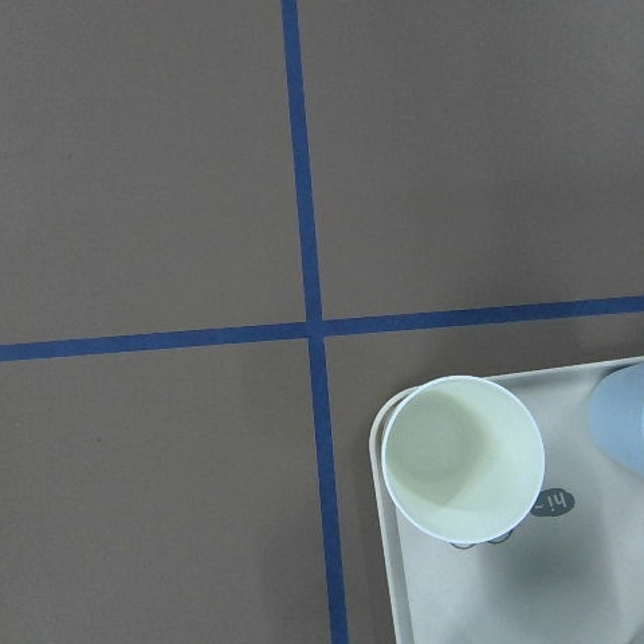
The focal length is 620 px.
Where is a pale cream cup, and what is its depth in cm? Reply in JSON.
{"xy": [460, 456], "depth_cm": 36.6}
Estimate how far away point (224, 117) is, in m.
0.392
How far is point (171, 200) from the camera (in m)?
0.386
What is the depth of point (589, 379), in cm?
37.7
